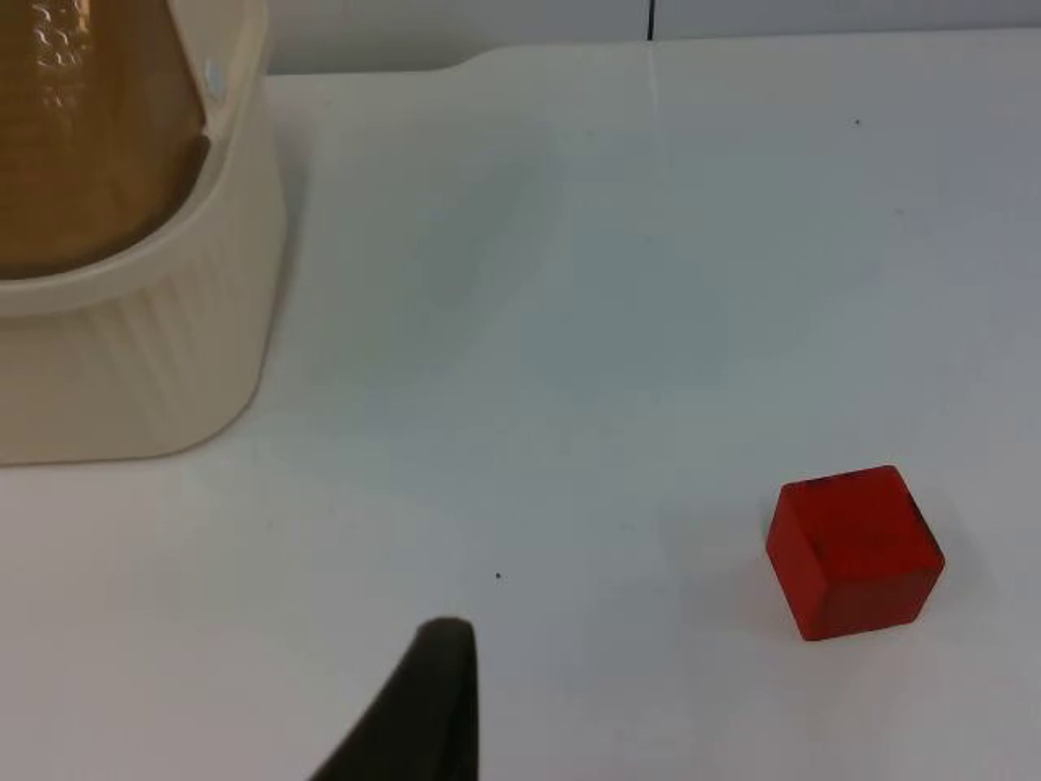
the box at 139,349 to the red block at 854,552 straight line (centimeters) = 30
